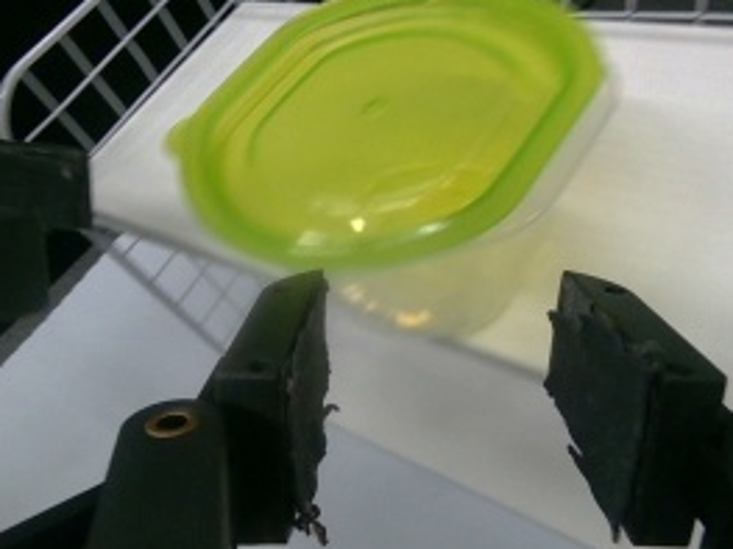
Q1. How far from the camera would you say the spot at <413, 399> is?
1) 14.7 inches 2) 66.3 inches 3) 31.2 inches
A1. 1

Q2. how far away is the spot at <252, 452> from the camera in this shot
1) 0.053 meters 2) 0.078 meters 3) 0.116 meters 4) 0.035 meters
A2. 2

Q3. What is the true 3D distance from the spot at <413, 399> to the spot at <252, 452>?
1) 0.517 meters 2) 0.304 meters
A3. 2

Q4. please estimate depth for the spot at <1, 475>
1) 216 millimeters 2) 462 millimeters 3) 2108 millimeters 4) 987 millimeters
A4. 2

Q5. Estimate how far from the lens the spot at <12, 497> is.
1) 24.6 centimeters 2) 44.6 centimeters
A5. 2

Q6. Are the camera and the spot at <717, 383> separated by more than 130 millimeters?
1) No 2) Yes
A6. 1

